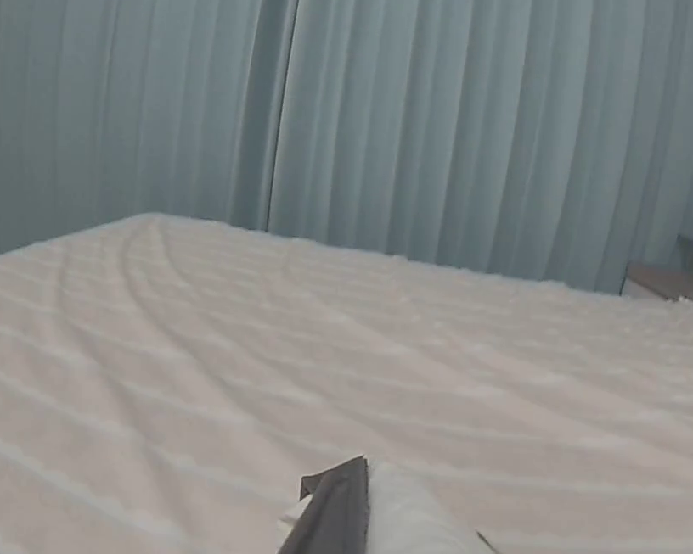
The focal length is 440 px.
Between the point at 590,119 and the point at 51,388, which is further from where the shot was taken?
the point at 590,119
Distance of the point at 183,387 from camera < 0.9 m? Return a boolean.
true
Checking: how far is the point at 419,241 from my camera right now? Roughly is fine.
around 1.4 m
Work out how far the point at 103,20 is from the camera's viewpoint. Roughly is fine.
around 1.3 m
